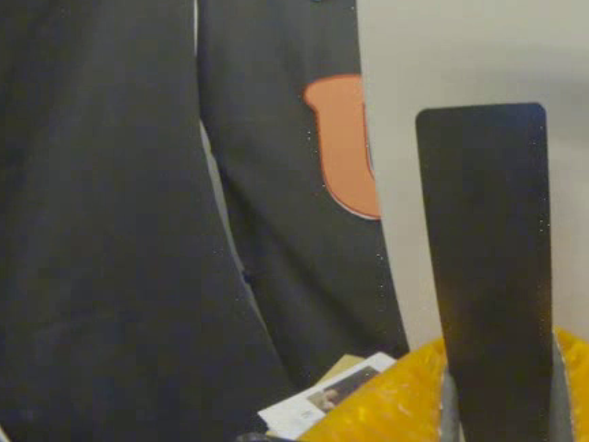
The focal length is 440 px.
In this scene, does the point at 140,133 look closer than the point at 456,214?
No

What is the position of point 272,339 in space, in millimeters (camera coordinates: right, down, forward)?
(-78, 332, 1069)

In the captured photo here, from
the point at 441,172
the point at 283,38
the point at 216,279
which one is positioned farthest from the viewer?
the point at 216,279

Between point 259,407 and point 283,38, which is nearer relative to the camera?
point 283,38

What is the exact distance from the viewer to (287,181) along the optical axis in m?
0.859

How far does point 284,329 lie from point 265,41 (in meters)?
0.716

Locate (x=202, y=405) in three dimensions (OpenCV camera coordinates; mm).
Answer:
(-283, 504, 966)

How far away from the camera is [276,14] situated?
788 mm

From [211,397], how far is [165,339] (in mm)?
202

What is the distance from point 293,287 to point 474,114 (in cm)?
87.5

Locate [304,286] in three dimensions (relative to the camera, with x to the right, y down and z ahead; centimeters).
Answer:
(1.3, 15.6, 93.2)

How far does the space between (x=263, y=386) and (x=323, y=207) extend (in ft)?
1.883

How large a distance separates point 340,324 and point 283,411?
0.333 m

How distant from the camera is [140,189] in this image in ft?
2.859

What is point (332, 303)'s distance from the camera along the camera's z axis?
90.0 centimetres

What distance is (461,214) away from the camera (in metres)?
0.112

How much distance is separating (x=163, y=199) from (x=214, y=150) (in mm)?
167

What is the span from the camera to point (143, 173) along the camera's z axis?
870 mm

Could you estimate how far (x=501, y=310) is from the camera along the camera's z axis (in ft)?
0.377

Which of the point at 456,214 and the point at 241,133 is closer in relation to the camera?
the point at 456,214

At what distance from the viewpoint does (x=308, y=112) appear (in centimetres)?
79.1

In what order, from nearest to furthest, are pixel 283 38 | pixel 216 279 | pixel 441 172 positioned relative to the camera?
pixel 441 172 → pixel 283 38 → pixel 216 279

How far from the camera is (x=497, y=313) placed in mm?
116
